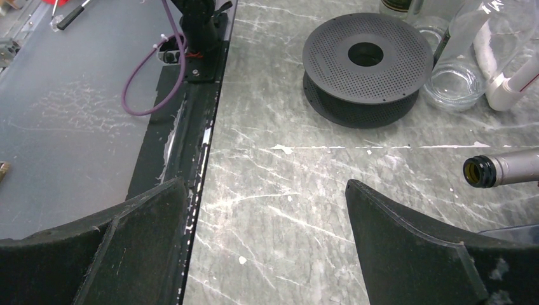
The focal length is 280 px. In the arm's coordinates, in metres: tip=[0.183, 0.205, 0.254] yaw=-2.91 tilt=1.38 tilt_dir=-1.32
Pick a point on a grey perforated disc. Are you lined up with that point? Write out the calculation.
Grey perforated disc: pixel (379, 84)
Going straight down, the gripper lands at: (289, 255)
Offset right in the picture: about 0.140 m
Offset up in the picture: about 0.225 m
Picture right, in the arm's axes = (cos(yaw), sin(yaw)) = (cos(-2.91), sin(-2.91)) = (-0.973, -0.230)
Picture up, in the arm's axes = (-sin(yaw), cos(yaw)) = (0.230, -0.973)
Move = offset right * picture right + offset up * picture up = 0.140 * (-0.973, -0.230) + 0.225 * (0.230, -0.973) = (-0.084, -0.251) m
Target = tip + move = (0.183, 0.205) + (-0.084, -0.251) = (0.099, -0.046) m
Distance to move = sqrt((-0.084)^2 + (-0.251)^2) = 0.265 m
Lined up (within 0.02 m)? 0.265 >= 0.02, so no
